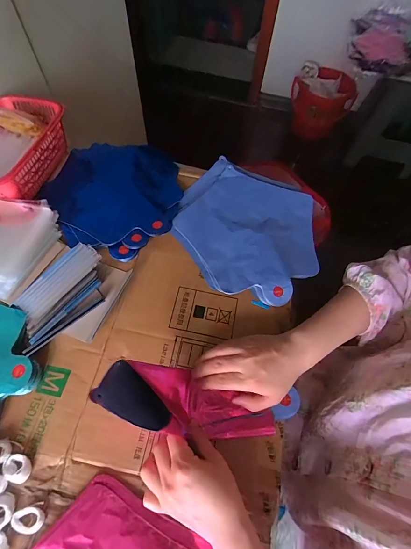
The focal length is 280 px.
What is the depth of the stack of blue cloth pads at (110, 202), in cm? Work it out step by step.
Endpoints: (38, 196), (183, 196)
Real span ≈ 24.8 cm
Span in the image = 183 - 38 = 145 px
Depth = focal length × real span / span in the image = 280 × 24.8 / 145 = 47.9 cm
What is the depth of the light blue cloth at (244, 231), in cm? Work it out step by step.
Endpoints: (178, 210), (319, 270)
Real span ≈ 25.7 cm
Span in the image = √((319 - 178)² + (270 - 210)²) = 153 px
Depth = focal length × real span / span in the image = 280 × 25.7 / 153 = 47.0 cm
